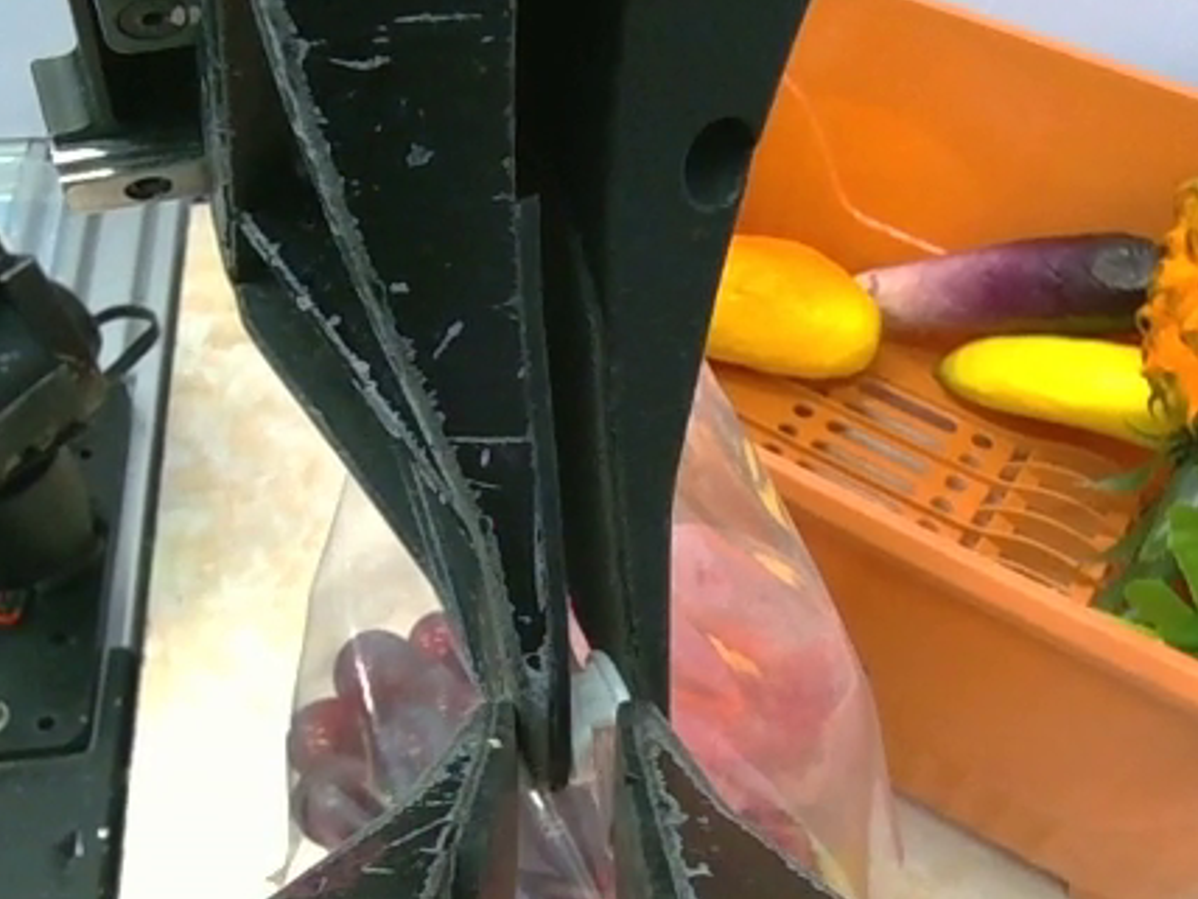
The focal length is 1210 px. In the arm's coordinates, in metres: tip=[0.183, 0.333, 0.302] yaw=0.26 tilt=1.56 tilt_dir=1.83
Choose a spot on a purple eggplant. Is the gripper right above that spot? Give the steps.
Purple eggplant: pixel (1048, 284)
Where the gripper would land: (567, 732)
Error right in the image ≈ 0.209 m
Error up in the image ≈ 0.338 m
Image right, in the arm's axes = (cos(yaw), sin(yaw)) = (cos(0.26), sin(0.26)) = (0.966, 0.257)
Image up, in the arm's axes = (-sin(yaw), cos(yaw)) = (-0.257, 0.966)
Move = error right × image right + error up × image up = 0.209 × (0.966, 0.257) + 0.338 × (-0.257, 0.966) = (0.115, 0.380) m
New position = tip + move = (0.183, 0.333) + (0.115, 0.380) = (0.298, 0.713) m
Length of the move = √(0.115² + 0.380²) = 0.397 m
Lined up (within 0.02 m)? 0.397 ≥ 0.02, so no
